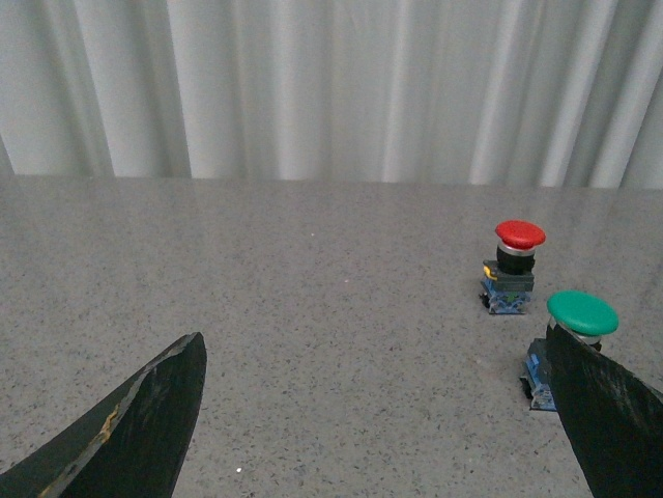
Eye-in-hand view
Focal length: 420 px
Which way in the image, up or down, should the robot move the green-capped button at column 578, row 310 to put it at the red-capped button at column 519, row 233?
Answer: up
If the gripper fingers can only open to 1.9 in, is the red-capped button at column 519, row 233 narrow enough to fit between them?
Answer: yes
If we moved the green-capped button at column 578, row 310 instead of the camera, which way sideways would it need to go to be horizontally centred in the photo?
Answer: left
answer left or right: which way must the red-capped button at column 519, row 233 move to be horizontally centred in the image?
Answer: left
